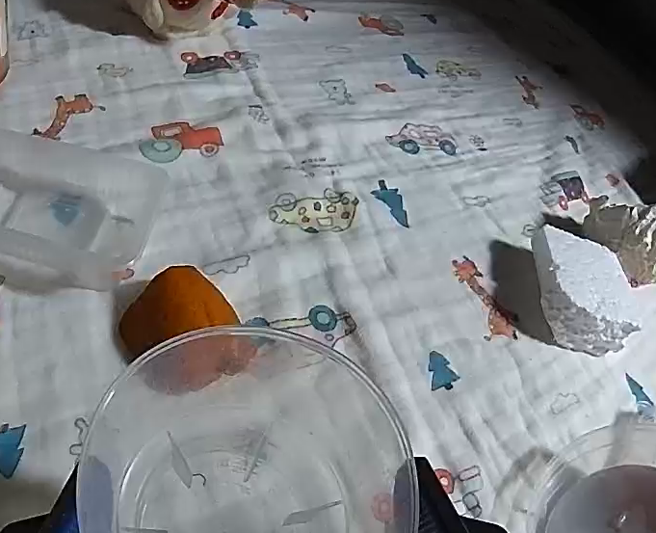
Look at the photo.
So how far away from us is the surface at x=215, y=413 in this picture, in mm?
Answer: About 115 mm.
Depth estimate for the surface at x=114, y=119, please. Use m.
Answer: About 0.292 m.
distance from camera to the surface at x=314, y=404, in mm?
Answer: About 116 mm.
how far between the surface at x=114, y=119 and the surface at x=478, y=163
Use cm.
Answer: About 22.2 cm.
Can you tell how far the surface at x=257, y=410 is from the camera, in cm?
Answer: About 11.6 cm.
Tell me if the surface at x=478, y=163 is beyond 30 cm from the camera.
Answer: Yes.
